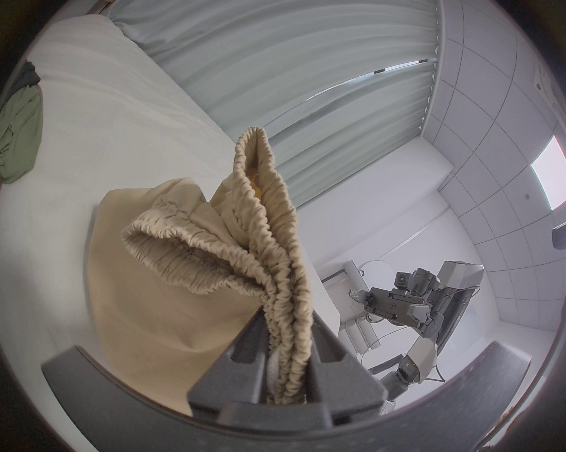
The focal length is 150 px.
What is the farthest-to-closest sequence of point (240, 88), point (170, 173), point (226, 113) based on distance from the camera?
point (226, 113)
point (240, 88)
point (170, 173)

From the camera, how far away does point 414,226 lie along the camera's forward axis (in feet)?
7.070

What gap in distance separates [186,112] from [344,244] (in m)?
2.183

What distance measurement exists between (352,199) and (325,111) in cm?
127.1

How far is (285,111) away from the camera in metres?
1.018

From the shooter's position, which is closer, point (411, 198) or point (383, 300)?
point (383, 300)

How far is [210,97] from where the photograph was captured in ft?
2.447

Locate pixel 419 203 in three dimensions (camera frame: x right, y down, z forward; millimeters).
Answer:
(2486, -411, 2180)

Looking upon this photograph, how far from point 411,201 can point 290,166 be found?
1.755m

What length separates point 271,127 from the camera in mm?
1113

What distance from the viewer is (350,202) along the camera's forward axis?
2025 mm

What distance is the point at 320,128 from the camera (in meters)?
1.229

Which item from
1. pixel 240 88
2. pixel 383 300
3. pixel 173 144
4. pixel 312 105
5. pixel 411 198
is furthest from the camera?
pixel 411 198

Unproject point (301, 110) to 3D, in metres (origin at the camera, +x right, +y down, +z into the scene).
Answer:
(0.150, -0.936, 1.046)

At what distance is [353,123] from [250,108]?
1042 mm

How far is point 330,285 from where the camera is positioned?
2404 mm

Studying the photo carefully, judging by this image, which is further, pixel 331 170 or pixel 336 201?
pixel 336 201

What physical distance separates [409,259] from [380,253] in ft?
1.804

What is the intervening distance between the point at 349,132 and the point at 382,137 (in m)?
0.634

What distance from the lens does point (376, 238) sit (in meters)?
2.317

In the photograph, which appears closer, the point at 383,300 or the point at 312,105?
the point at 383,300

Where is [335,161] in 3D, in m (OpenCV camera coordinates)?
(0.635, -0.784, 1.711)

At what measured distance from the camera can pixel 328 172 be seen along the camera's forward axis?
1.827 metres
